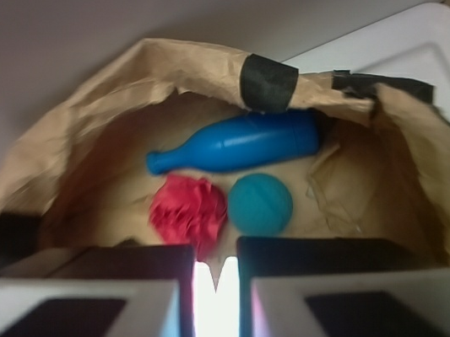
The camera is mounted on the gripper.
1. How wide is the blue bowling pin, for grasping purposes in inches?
1.3
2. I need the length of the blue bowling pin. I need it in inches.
4.4
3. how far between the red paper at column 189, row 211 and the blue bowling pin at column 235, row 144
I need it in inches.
1.9
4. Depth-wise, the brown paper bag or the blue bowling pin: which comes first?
brown paper bag
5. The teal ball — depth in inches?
6.5
